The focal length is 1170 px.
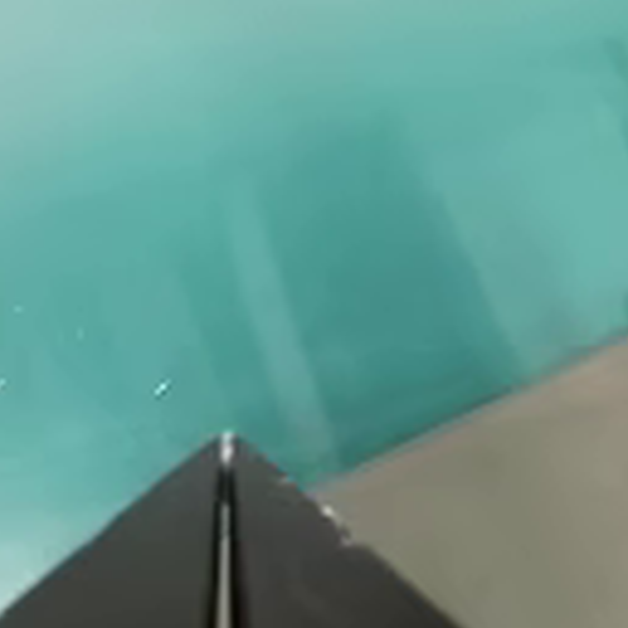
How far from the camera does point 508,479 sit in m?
0.52

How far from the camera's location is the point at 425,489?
1.710 feet

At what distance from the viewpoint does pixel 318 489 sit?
1.720 feet

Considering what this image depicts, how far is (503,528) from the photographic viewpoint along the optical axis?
0.51 meters

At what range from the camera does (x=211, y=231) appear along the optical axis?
1.877 feet

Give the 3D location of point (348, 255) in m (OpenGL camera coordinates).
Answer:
(0.016, 0.028, -0.568)

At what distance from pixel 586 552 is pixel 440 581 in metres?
0.06

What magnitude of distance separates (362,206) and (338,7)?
0.12m

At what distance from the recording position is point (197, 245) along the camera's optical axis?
569 mm

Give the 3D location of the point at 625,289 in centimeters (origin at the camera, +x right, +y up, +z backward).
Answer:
(14.6, 1.2, -56.0)

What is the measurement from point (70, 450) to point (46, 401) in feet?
0.09

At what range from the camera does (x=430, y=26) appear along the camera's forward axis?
621 millimetres

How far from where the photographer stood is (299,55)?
0.61 m

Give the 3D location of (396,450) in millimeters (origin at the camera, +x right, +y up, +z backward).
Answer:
(37, -62, -533)

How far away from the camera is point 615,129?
595 mm

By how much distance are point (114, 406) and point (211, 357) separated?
0.166 ft

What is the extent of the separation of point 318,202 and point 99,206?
4.28 inches

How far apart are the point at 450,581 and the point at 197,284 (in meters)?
0.18
